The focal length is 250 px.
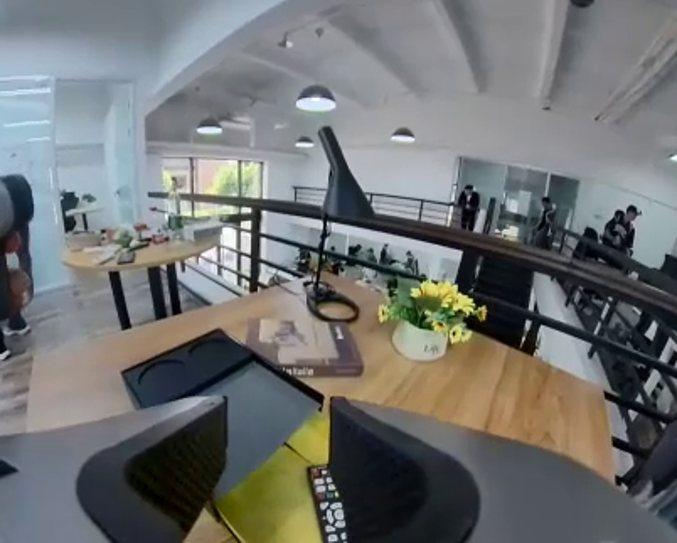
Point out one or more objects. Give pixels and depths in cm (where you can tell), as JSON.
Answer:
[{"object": "black remote control", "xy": [327, 513]}, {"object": "black tray", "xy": [179, 371], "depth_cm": 32.6}, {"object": "yellow pouch", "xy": [273, 516]}]

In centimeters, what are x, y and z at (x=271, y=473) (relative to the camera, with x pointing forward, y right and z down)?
(27.8, -7.5, 26.8)

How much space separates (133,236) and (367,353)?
1.38 meters

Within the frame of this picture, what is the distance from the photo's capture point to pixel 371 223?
3.740ft

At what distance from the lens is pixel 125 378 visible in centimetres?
28.1

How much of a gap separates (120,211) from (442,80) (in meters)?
5.99

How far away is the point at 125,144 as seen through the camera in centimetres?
222.0

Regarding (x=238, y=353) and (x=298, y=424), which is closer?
(x=298, y=424)

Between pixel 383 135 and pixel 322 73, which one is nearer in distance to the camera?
pixel 322 73

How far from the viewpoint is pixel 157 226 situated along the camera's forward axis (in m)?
1.10

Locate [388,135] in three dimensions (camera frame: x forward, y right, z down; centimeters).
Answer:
(547.5, 120.9, -301.5)

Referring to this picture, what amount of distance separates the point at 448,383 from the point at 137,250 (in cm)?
139.6

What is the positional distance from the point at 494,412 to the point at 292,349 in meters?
0.42

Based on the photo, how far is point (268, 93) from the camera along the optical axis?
4544 millimetres

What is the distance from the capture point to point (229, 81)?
151.74 inches

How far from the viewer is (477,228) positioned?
503.8cm

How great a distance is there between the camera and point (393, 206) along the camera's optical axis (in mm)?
5773

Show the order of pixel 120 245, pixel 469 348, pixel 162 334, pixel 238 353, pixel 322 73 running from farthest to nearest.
pixel 322 73
pixel 120 245
pixel 469 348
pixel 162 334
pixel 238 353
